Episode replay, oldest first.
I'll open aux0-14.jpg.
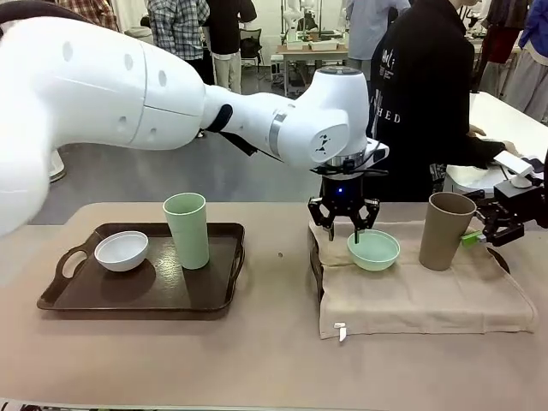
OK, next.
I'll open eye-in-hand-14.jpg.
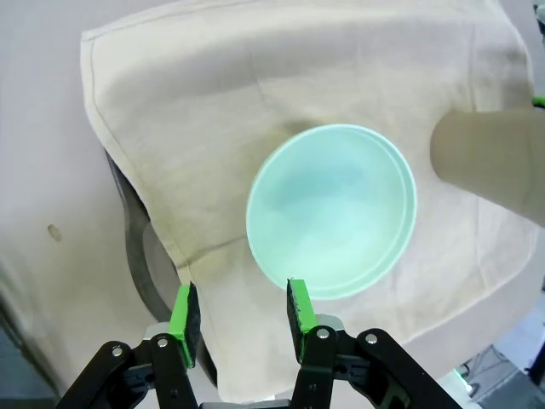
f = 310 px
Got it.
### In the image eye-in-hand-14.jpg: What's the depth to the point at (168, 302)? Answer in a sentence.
The point at (168, 302) is at a depth of 9 in.

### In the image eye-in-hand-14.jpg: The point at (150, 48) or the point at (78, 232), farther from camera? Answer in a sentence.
Comparing the point at (78, 232) and the point at (150, 48), the more distant object is the point at (78, 232).

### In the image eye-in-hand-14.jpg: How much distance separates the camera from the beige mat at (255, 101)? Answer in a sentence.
From the look of it, the beige mat at (255, 101) is 8 in from the camera.

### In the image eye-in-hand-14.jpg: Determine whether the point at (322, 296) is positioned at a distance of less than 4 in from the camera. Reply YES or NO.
NO

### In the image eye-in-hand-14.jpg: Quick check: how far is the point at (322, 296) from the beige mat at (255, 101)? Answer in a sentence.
From the point at (322, 296) to the beige mat at (255, 101) it is 5 in.

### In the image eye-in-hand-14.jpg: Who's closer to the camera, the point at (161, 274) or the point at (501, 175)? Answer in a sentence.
Of the point at (161, 274) and the point at (501, 175), the one in front from the camera's view is the point at (501, 175).

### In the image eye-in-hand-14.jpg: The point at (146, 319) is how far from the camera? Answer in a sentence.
The estimated depth of the point at (146, 319) from the camera is 10 in.

